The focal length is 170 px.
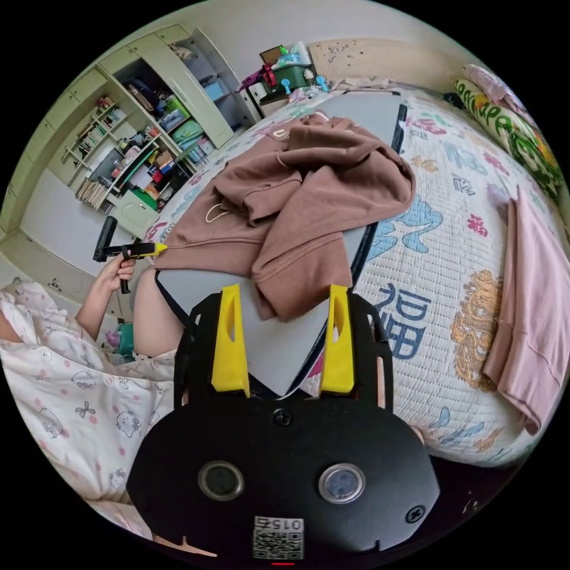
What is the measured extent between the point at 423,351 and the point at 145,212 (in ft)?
11.16

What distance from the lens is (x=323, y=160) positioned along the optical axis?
1.002ft

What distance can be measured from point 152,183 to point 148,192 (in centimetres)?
20.2

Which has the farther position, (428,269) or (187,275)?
(187,275)

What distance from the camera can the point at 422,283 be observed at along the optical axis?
0.22 meters

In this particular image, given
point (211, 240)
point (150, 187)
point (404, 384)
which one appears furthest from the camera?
point (150, 187)

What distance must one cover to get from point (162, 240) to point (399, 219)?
0.83 meters

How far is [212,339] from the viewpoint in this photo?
0.250 feet

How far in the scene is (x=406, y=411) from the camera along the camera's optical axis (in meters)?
0.17

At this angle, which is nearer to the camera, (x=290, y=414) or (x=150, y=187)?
(x=290, y=414)

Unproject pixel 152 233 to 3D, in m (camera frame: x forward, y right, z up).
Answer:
(0.699, -0.692, 0.290)

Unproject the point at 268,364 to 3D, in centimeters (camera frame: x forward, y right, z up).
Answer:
(25.0, -2.3, -12.3)

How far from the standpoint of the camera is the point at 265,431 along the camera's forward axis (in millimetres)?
40

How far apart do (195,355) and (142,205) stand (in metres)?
3.26

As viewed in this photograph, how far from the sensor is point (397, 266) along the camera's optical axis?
0.24 meters

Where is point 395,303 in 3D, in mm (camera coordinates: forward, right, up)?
(227, 176, -25)

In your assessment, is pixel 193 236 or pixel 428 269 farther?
pixel 193 236

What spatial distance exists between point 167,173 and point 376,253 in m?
3.42

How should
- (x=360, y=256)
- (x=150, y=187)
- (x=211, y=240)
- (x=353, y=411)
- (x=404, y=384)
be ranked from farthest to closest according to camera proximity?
(x=150, y=187)
(x=211, y=240)
(x=360, y=256)
(x=404, y=384)
(x=353, y=411)

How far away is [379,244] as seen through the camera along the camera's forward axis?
269mm

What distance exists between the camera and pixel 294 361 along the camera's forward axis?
0.782 feet

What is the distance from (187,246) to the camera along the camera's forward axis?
460mm

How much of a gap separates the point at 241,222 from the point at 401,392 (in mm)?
475
